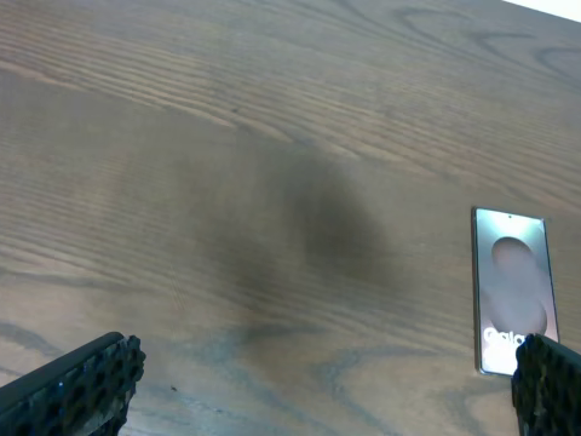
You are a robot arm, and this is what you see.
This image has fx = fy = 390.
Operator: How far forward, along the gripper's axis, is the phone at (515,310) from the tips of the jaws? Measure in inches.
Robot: 8.8 in
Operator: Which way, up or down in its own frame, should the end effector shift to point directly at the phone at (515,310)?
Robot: Down
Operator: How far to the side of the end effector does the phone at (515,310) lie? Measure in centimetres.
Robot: Right: 17.6 cm
